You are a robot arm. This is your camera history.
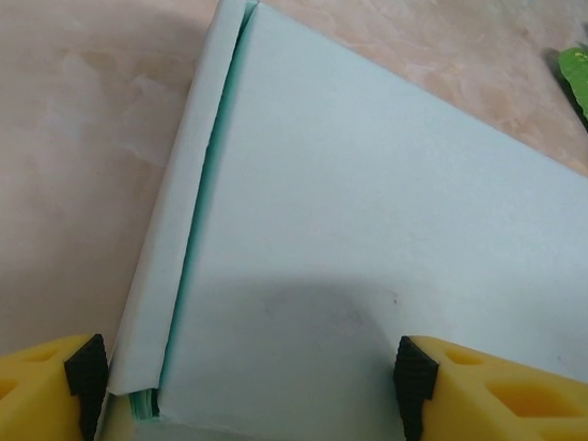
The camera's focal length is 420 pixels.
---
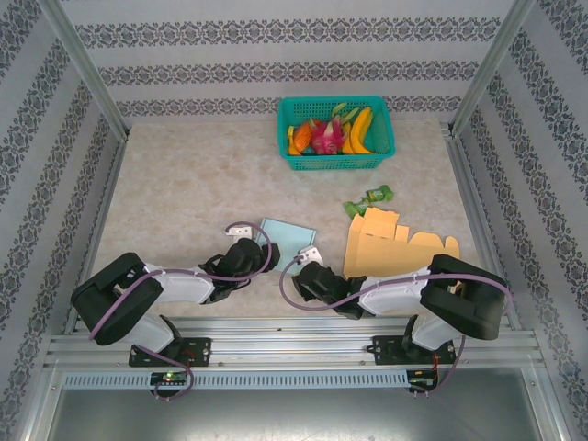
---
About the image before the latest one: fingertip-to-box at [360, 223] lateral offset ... Right 2.6 centimetres.
